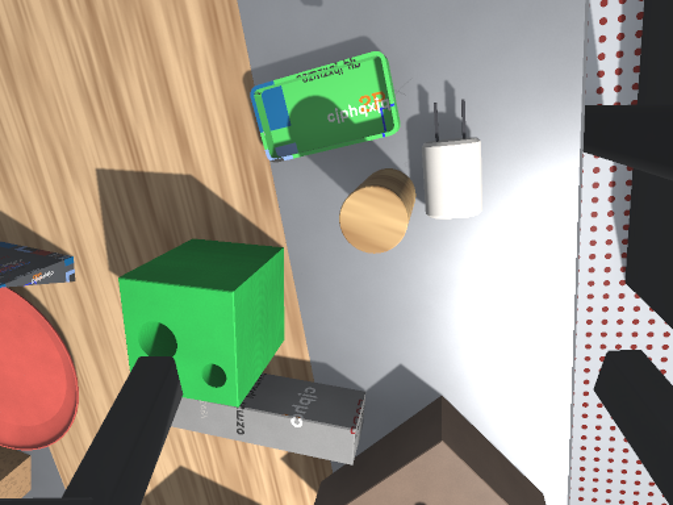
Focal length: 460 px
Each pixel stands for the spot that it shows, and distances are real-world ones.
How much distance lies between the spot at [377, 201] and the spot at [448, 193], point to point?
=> 47 millimeters
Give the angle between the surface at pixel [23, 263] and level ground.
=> 90°
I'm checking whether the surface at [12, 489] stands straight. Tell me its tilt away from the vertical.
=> 0°
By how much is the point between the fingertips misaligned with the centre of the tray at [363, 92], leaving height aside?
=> 72 millimeters
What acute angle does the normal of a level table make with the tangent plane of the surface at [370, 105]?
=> 90°
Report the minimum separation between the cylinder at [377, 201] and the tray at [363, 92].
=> 16 millimeters
